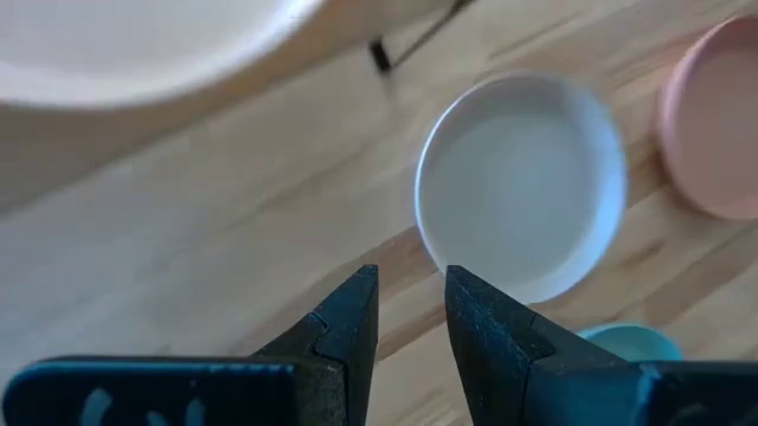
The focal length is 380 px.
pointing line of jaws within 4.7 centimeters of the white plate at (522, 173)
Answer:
nope
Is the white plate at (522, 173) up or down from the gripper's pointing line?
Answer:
For pointing at the white plate at (522, 173), the required vertical shift in the tool frame is down.
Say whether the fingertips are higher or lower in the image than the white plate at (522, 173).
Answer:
The fingertips are lower in the image.
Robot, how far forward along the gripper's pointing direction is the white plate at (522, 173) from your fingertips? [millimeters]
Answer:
Projected onto the approach axis, the distance from the fingertips to the white plate at (522, 173) comes to 222 millimeters.
